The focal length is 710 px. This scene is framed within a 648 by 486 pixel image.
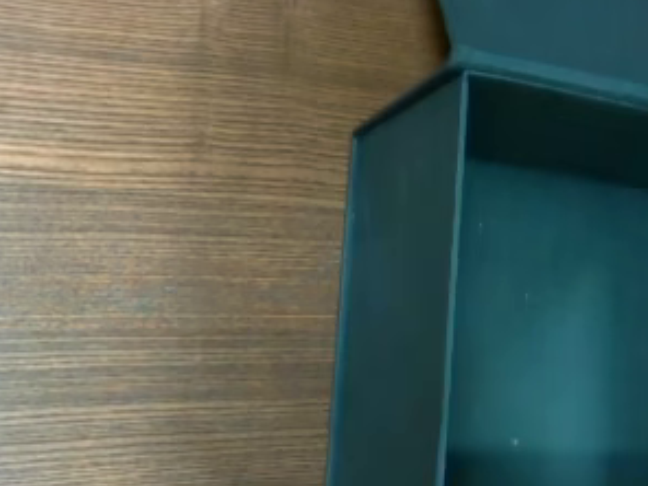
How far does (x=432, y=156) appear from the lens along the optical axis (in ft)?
0.806

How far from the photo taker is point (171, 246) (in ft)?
0.904

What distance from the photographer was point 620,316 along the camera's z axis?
346 millimetres

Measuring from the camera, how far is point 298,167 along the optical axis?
29.8cm

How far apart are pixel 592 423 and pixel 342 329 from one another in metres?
0.131

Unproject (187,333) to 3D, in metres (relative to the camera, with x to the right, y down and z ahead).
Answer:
(-0.054, 0.036, 0.274)

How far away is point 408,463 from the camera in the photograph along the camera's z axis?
231 mm

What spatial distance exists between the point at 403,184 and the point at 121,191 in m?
0.107

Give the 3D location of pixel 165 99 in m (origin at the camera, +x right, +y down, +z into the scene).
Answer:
(-0.063, -0.056, 0.282)

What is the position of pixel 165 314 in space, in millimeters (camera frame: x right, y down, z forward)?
(-62, 28, 272)

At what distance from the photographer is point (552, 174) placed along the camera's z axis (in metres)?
0.339

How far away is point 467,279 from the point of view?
31.9cm

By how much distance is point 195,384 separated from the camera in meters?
0.273

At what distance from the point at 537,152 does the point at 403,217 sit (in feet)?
0.280

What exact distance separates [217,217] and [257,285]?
0.103ft

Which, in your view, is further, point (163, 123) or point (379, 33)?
point (379, 33)

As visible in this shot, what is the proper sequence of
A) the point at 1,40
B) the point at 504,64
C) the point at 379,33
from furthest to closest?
the point at 379,33
the point at 1,40
the point at 504,64

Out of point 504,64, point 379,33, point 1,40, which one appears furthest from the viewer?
point 379,33

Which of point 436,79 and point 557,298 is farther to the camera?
point 557,298

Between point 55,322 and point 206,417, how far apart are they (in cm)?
6.9

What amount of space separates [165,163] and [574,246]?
190mm

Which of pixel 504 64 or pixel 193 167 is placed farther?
pixel 193 167

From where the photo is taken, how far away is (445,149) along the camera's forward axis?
23.9 cm
